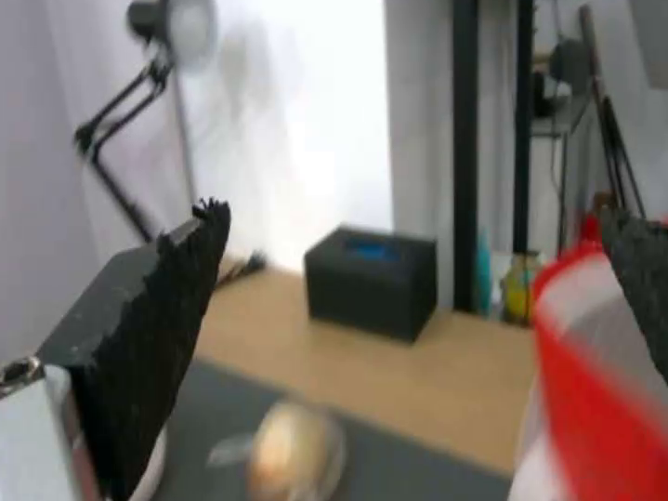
Tell me how much more distant the surface at (0, 32) is than the surface at (179, 486). (Unit: cm) Just the number.
53.5
What's the distance between the surface at (593, 324) and the surface at (65, 150) in cm? Just the number.
135.0
Distance of the surface at (491, 309) from the lens in cm? Just the number.
102.1
Work out how far the surface at (593, 324) is from the camera's viewpoint. (Unit: cm) Just the number.
21.6
The surface at (556, 396) and the surface at (491, 309): distance in cm? Just the number.
90.1
What depth would a depth sensor at the camera report for the surface at (556, 396) in cm? Just the number.
16.5
From this vantage point, how far off is the surface at (526, 153) in cm? Just the number.
128.4
